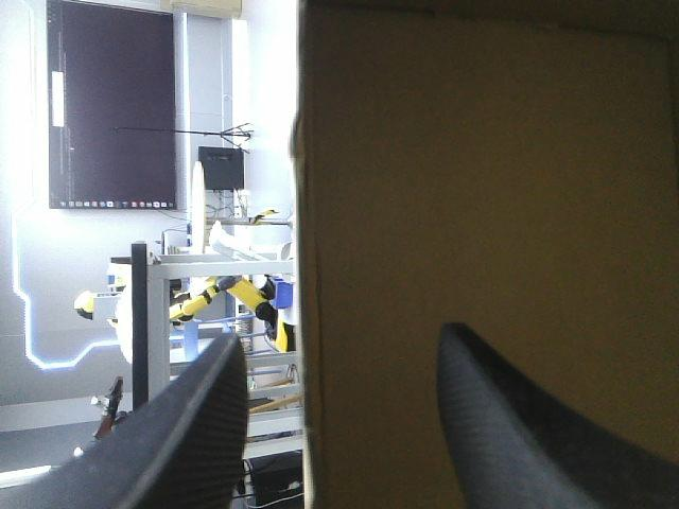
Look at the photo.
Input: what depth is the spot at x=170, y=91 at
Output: It's roughly 5.52 m from the lens.
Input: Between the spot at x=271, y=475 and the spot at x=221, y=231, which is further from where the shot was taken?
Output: The spot at x=271, y=475 is deeper.
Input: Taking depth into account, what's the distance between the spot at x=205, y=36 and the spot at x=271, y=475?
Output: My estimate is 4.47 m.
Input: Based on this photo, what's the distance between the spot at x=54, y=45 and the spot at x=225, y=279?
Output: It comes to 3.29 m.
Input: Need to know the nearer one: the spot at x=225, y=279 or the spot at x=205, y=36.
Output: The spot at x=225, y=279, it seems.
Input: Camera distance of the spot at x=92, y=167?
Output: I'd estimate 5.27 m.
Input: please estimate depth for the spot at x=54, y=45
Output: Roughly 5.17 m from the viewpoint.
